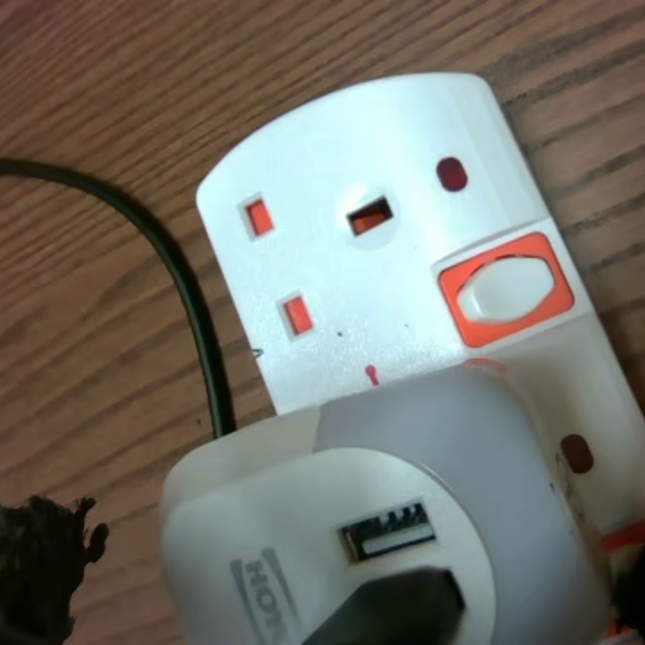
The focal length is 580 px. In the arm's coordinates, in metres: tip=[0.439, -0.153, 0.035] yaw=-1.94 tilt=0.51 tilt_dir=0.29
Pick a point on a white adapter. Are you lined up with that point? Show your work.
White adapter: pixel (373, 502)
Spot straight below the gripper: (366, 533)
Error right in the image ≈ 0.007 m
Error up in the image ≈ 0.010 m
Image right, in the arm's axes = (cos(yaw), sin(yaw)) = (cos(-1.94), sin(-1.94)) = (-0.361, -0.933)
Image up, in the arm's axes = (-sin(yaw), cos(yaw)) = (0.933, -0.361)
Move = error right × image right + error up × image up = 0.007 × (-0.361, -0.933) + 0.010 × (0.933, -0.361) = (0.007, -0.010) m
New position = tip + move = (0.439, -0.153) + (0.007, -0.010) = (0.446, -0.163) m
Distance to move = √(0.007² + (-0.010)²) = 0.012 m
Lined up (within 0.02 m)? 0.012 < 0.02, so yes
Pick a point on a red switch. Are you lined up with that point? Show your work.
Red switch: pixel (502, 296)
Spot straight below the gripper: (366, 533)
Error right in the image ≈ 0.019 m
Error up in the image ≈ 0.039 m
Image right, in the arm's axes = (cos(yaw), sin(yaw)) = (cos(-1.94), sin(-1.94)) = (-0.361, -0.933)
Image up, in the arm's axes = (-sin(yaw), cos(yaw)) = (0.933, -0.361)
Move = error right × image right + error up × image up = 0.019 × (-0.361, -0.933) + 0.039 × (0.933, -0.361) = (0.030, -0.032) m
New position = tip + move = (0.439, -0.153) + (0.030, -0.032) = (0.469, -0.185) m
Distance to move = √(0.030² + (-0.032)²) = 0.044 m
Lined up (within 0.02 m)? 0.044 ≥ 0.02, so no
